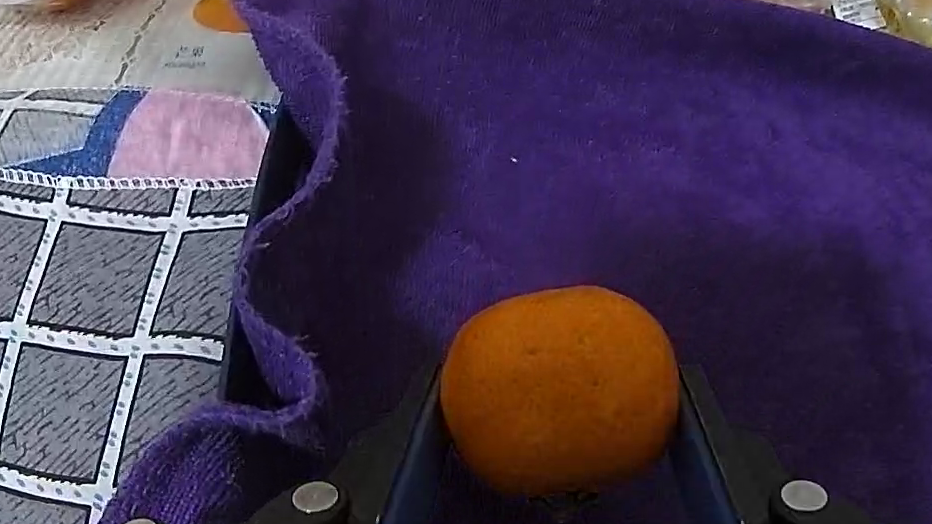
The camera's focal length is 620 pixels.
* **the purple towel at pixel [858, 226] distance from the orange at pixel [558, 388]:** 15.0 centimetres.
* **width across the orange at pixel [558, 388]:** 3.9 centimetres.
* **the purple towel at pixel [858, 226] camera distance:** 19.6 centimetres.
